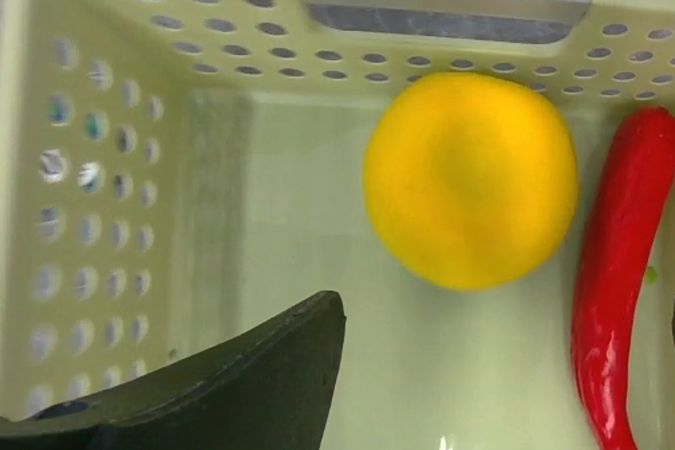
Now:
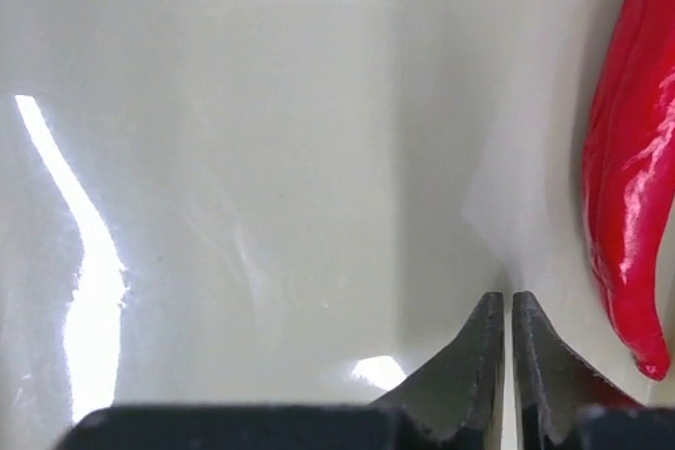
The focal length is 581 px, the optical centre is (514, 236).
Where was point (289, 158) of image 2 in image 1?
[399, 364]
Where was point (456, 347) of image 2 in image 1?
on the gripper
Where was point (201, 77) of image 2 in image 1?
[354, 323]
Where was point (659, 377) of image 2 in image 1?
out of view
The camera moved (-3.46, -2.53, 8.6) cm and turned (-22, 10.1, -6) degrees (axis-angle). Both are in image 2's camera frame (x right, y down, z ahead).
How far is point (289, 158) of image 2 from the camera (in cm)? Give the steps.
In image 1: (399, 364)
Lens distortion: small
Corrected for the turn = (399, 364) rotated by (22, -10.1, 6) degrees = (286, 119)
Shift in y = 119 - 158 = -39 px
Pixels from centre = 119 - 236 = -117 px
Depth = (focal length · move down - pixels from centre · move ahead) / shift = (581 · (-2.53) - (-117) · 8.6) / (-39) = (-1469.93 - (-1006.2)) / (-39) = -463.73 / (-39) = 11.9 cm
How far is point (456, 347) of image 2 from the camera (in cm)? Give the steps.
In image 1: it moves with the camera, so can't triangulate
Depth by eye ≈ 10.3 cm
